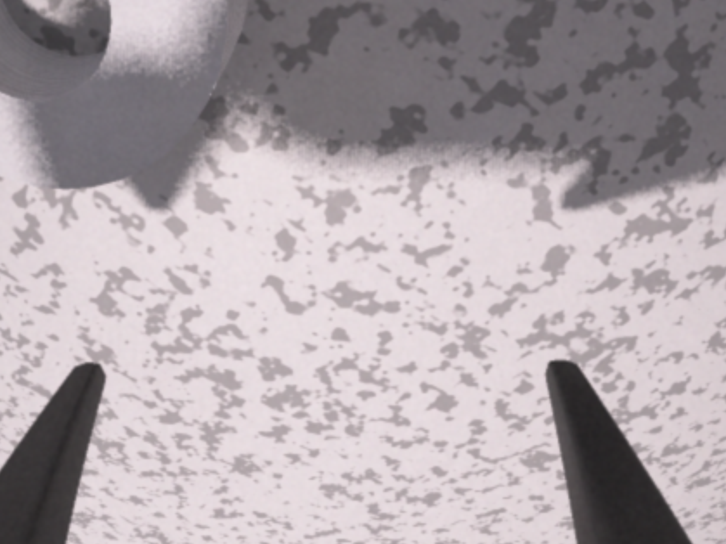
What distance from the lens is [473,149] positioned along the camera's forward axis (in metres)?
0.121

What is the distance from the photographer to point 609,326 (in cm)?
15.6

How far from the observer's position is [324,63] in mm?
110

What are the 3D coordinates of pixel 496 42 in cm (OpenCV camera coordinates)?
(2.4, -4.1, 10.6)

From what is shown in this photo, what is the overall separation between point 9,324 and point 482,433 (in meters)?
0.146

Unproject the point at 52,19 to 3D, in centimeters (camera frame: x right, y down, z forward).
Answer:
(-5.9, -4.7, 10.2)

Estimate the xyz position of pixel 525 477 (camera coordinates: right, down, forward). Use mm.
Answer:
(57, 73, 209)

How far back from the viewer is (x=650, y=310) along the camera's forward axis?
15.2cm

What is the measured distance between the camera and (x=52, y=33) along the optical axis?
0.342 feet

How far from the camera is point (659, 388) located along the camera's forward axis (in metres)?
0.175

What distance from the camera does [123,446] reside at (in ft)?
0.661

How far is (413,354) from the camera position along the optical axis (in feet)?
0.536

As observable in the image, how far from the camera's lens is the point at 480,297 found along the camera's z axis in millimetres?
149
